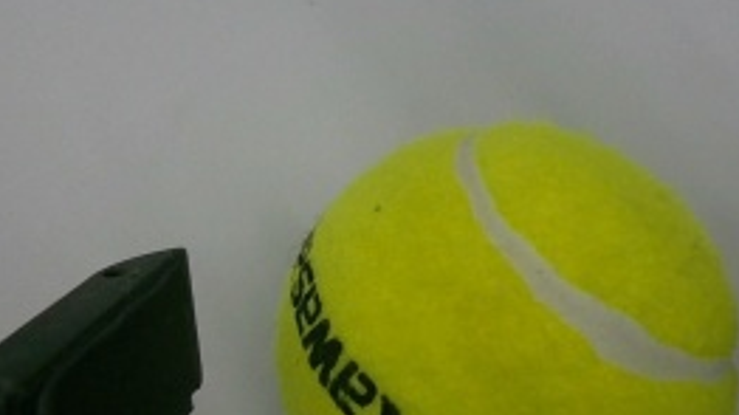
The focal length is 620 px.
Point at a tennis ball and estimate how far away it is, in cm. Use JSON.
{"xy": [506, 331], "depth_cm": 6.8}
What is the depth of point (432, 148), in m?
0.081
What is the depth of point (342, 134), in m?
0.139
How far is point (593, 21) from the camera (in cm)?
14.8
